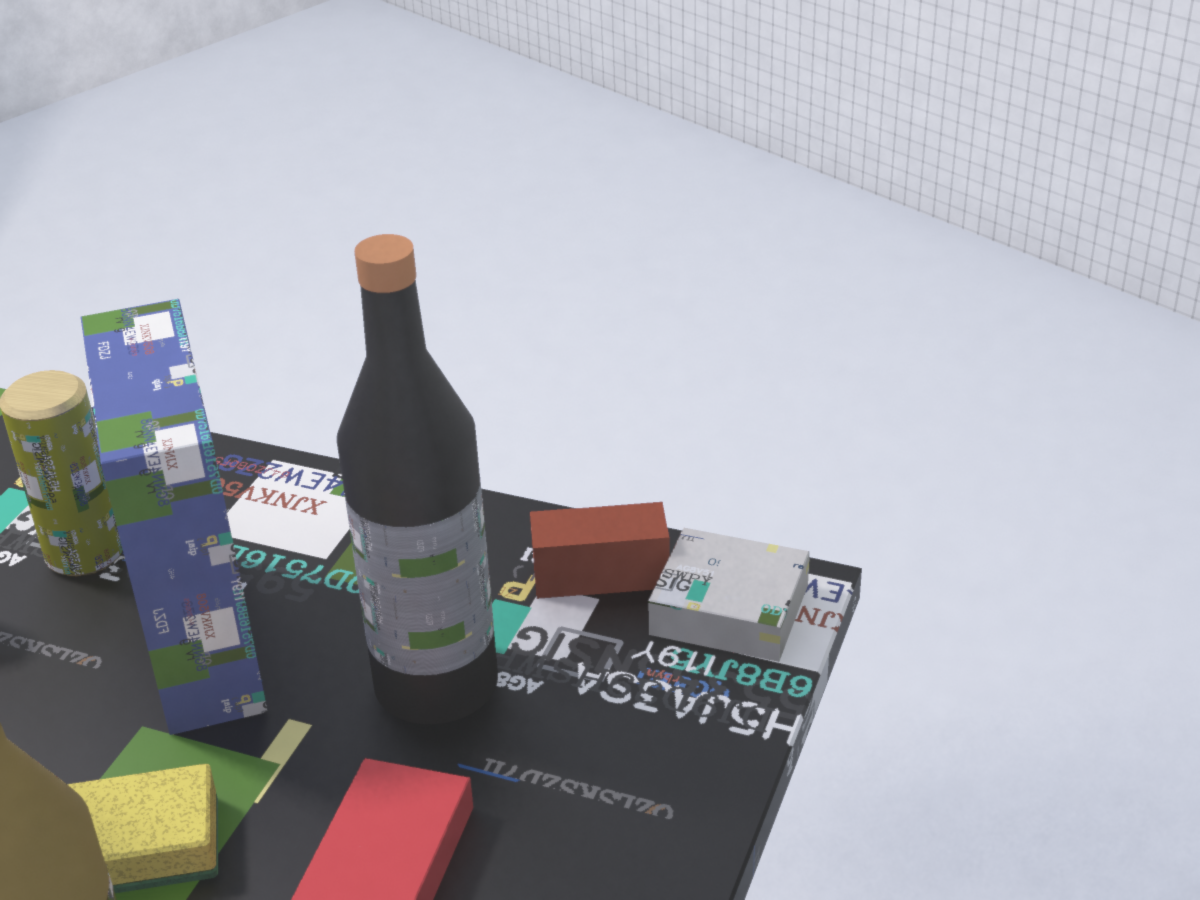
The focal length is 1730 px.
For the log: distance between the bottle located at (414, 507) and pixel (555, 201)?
approx 2.591 m

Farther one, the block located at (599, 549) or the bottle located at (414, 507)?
I think the block.

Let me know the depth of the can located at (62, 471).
I'd estimate 1.093 m.

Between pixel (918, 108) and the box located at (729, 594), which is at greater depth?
Pixel (918, 108) lies farther out.

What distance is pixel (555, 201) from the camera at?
It's roughly 3.467 m from the lens.

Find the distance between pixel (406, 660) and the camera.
Somewhere near 0.998 m.

